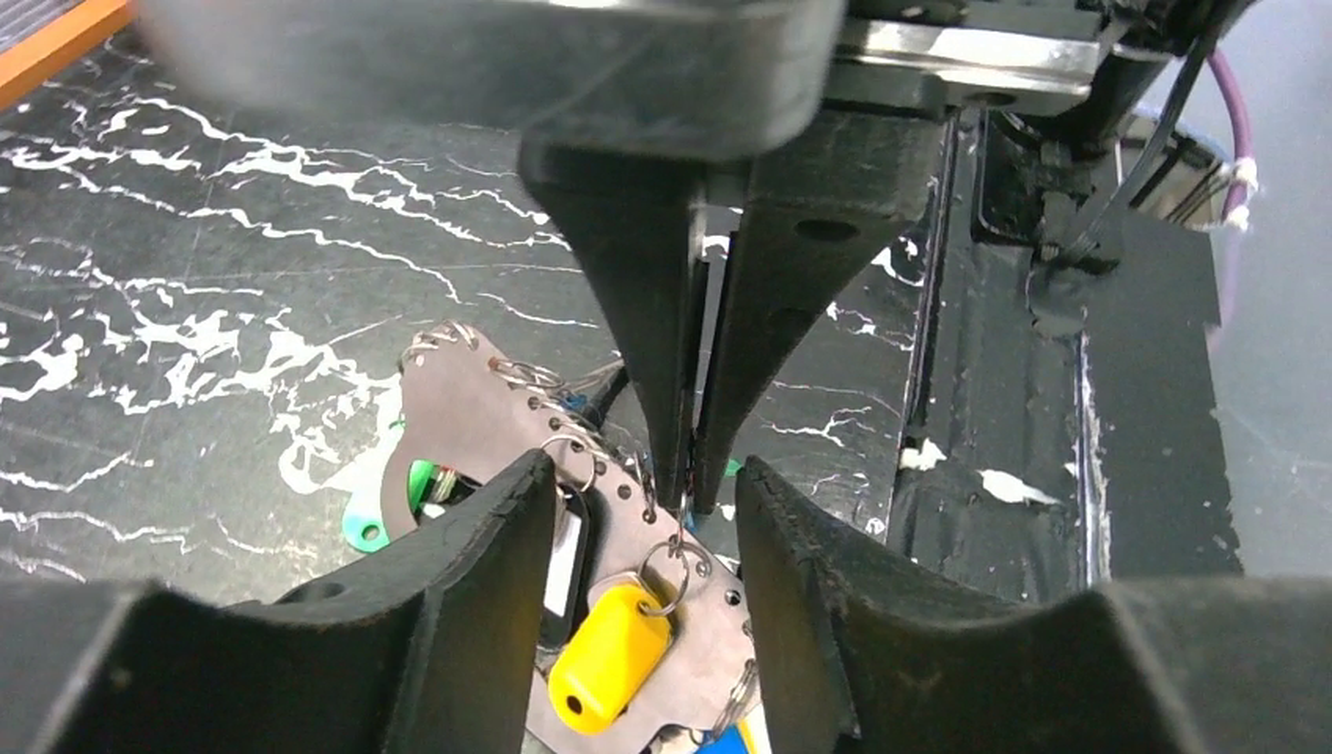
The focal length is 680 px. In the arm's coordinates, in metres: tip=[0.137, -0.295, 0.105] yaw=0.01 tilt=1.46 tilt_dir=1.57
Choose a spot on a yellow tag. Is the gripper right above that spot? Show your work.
Yellow tag: at (613, 652)
Spot straight below the gripper: (642, 464)
Offset right in the picture ≈ -0.005 m
Offset up in the picture ≈ -0.029 m
Picture right, in the arm's axes = (cos(yaw), sin(yaw)) = (cos(0.01), sin(0.01)) = (1.000, 0.010)
Picture up, in the arm's axes = (-sin(yaw), cos(yaw)) = (-0.010, 1.000)
Move = offset right × picture right + offset up × picture up = -0.005 × (1.000, 0.010) + (-0.029) × (-0.010, 1.000) = (-0.005, -0.029) m
Target = tip + move = (0.137, -0.295) + (-0.005, -0.029) = (0.132, -0.324) m
Distance to move = √((-0.005)² + (-0.029)²) = 0.029 m
Lined up (within 0.02 m)? 0.029 ≥ 0.02, so no
